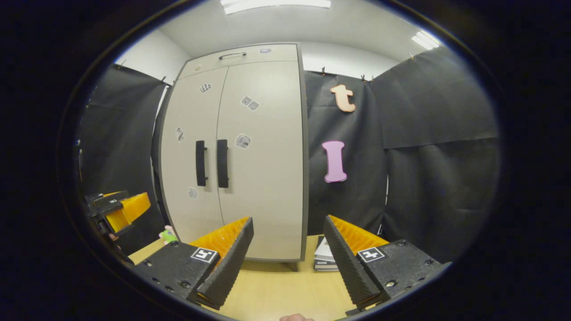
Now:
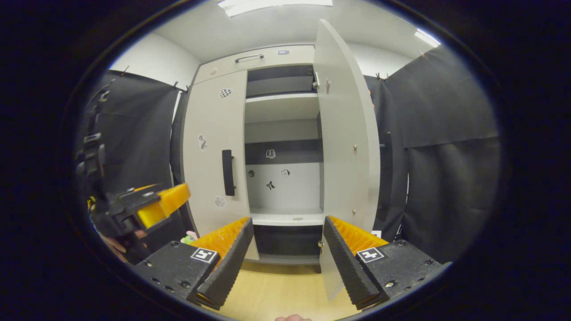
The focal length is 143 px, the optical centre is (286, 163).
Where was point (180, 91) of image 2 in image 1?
[167, 85]
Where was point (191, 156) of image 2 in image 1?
[168, 148]
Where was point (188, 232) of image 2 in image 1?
[166, 227]
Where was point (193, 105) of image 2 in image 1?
[174, 99]
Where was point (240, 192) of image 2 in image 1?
[212, 184]
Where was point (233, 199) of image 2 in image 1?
[205, 190]
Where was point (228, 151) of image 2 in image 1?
[201, 142]
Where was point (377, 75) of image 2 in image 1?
[362, 76]
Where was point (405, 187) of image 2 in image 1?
[384, 188]
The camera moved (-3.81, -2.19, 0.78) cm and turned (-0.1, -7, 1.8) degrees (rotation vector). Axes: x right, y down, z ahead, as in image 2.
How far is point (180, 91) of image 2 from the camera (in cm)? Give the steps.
Same point in image 1: (167, 85)
Lens distortion: too large to triangulate
Depth by eye ≈ 81.9 cm
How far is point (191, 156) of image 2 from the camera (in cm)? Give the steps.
Same point in image 1: (168, 148)
Lens distortion: too large to triangulate
Depth by eye ≈ 41.4 cm
